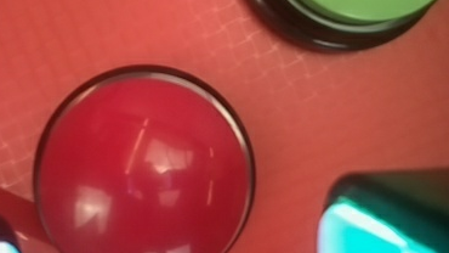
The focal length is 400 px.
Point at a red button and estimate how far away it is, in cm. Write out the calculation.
Pixel: (143, 178)
Endpoints: (34, 178), (253, 178)
Size in the image = 253 - 34 = 219 px
Real size ≈ 7.4 cm
Distance = focal length · real size / size in the image = 400 · 7.4 / 219 = 13.5 cm
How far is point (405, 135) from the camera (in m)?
0.167
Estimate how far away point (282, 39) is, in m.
0.165
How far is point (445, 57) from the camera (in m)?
0.166
